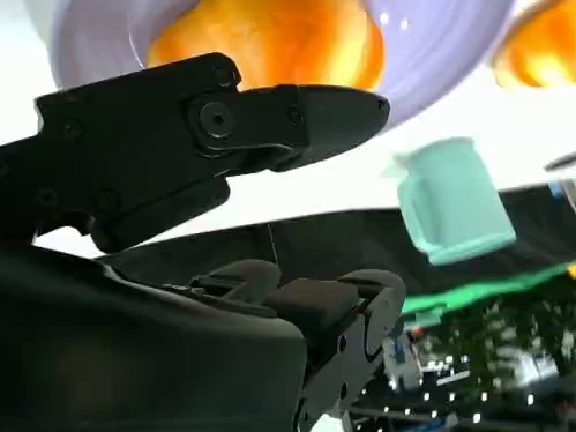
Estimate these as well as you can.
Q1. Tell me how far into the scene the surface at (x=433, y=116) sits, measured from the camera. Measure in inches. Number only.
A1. 13.5

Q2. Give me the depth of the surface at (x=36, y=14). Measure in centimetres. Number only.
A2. 17.9

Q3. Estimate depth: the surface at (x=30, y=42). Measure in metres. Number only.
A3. 0.191

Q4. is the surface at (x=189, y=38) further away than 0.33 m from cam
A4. No.

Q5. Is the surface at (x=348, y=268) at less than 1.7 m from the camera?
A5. Yes.

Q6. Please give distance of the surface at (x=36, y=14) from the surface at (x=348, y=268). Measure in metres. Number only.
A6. 0.727

